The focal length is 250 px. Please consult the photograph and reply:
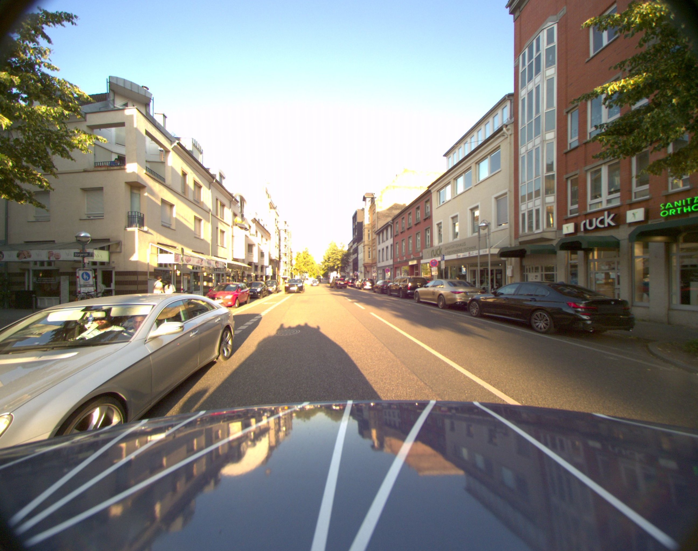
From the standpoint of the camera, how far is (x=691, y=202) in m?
6.90

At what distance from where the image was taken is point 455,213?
62.3 ft

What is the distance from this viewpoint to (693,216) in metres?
6.82

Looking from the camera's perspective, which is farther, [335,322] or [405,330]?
[335,322]

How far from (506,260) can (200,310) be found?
14804mm

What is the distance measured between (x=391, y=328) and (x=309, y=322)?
121 inches

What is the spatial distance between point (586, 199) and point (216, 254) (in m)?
25.4

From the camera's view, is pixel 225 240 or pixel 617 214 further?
pixel 225 240

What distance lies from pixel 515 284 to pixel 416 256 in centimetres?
1384

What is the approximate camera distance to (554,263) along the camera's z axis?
36.6ft

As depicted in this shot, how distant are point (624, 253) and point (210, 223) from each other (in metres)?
25.7

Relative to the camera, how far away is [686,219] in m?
7.10

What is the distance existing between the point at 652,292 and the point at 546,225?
441cm

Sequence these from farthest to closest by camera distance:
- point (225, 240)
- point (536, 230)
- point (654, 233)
point (225, 240)
point (536, 230)
point (654, 233)

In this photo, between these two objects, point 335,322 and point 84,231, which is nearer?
point 335,322

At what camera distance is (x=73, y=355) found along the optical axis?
3184 mm

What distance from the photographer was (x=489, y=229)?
49.9ft

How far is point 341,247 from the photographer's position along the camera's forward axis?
58046mm

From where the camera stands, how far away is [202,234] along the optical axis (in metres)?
20.1

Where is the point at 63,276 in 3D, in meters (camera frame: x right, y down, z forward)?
(-15.53, -0.06, 13.27)

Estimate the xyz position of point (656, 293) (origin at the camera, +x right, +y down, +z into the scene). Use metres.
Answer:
(9.58, 0.49, 7.66)

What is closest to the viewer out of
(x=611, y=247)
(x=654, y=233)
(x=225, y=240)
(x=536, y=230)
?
(x=654, y=233)

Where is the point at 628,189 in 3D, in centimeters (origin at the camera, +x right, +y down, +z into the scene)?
(948, -303, 837)
